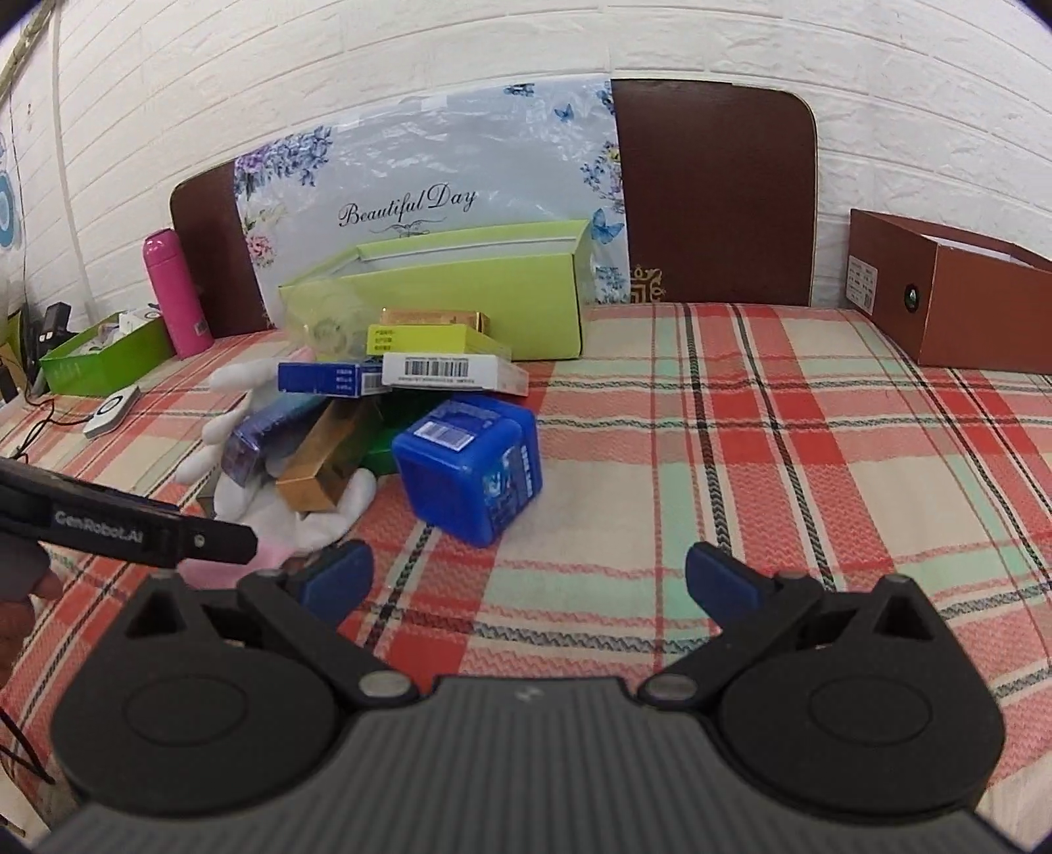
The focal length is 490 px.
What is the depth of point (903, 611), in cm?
6.6
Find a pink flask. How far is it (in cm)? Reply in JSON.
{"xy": [162, 253], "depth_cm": 51.1}
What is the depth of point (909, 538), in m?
0.20
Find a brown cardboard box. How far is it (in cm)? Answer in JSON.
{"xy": [933, 309], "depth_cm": 28.8}
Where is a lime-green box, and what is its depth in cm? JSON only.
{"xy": [527, 274], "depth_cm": 35.3}
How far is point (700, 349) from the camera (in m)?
0.39
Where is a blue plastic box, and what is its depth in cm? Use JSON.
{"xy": [469, 460], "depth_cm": 21.5}
